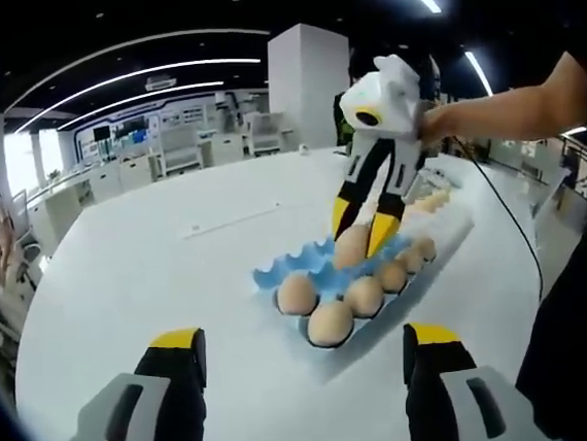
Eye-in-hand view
the blue egg tray at (278,273) depth value: 10.9 in
distance from camera to the white tray at (456,222): 14.8 in
estimated depth of the brown egg at (350,248): 8.7 in
the surface at (176,68) depth value: 157.1 in
